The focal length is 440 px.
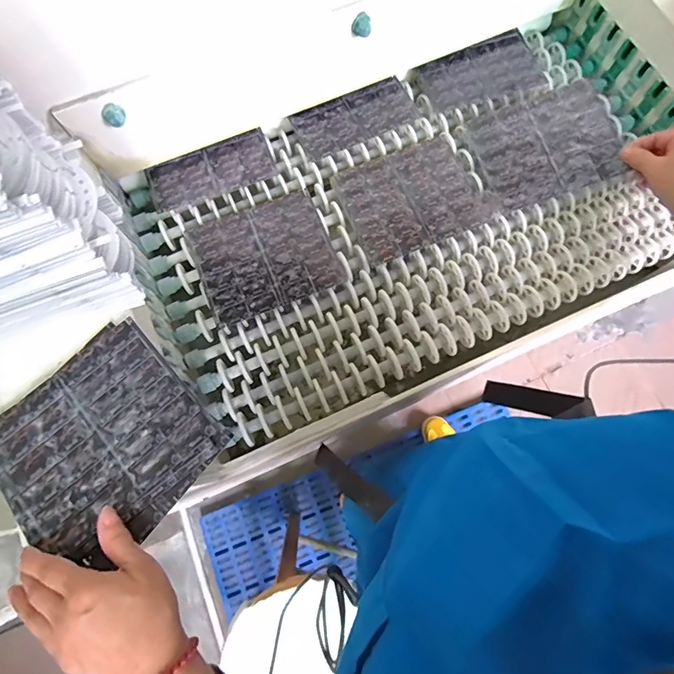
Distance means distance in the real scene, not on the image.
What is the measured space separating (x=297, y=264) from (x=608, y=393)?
146.6 centimetres

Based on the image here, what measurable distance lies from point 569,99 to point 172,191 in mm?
547

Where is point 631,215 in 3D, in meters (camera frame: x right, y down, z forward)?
(0.393, -0.162, 0.582)

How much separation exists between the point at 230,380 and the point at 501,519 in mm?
362

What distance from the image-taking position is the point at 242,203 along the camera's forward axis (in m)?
0.595

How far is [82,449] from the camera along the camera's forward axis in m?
0.392

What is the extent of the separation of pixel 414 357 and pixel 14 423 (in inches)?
16.19

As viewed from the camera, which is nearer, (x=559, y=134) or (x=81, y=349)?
(x=81, y=349)

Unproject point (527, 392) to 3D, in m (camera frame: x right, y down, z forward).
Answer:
(0.249, 0.073, 0.569)

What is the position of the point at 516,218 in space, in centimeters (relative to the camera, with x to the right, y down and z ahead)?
(23.9, -15.7, 58.1)

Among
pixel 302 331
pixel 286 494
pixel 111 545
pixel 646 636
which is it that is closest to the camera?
pixel 646 636

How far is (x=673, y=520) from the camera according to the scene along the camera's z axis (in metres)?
0.192

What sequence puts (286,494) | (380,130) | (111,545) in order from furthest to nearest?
(286,494)
(380,130)
(111,545)

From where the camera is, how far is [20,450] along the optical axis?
0.394m

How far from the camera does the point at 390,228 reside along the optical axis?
1.846 feet

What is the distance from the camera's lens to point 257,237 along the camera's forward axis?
558 mm

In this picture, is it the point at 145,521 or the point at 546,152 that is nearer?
the point at 145,521

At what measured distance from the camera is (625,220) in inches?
22.51

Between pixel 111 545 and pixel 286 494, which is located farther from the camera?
pixel 286 494

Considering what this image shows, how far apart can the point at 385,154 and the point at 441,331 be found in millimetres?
265

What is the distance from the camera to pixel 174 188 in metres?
0.584

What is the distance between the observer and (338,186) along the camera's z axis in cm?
58.0

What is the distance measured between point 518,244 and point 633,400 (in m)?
1.292
